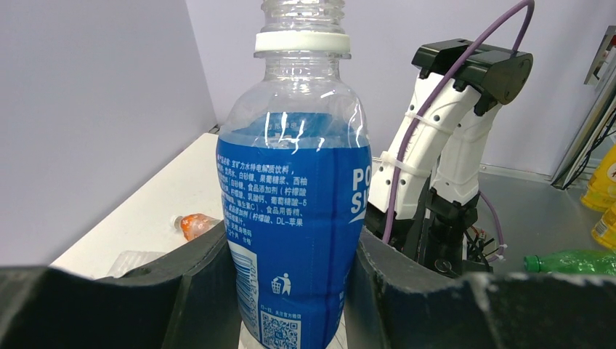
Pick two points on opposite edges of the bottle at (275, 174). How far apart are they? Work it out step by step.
Real span ≈ 4.4 cm
Edges: (219, 174), (370, 174)
Apparent span = 370 - 219 = 151 px
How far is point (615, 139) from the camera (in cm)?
68.3
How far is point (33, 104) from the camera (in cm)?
59.2
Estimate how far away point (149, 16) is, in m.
0.789
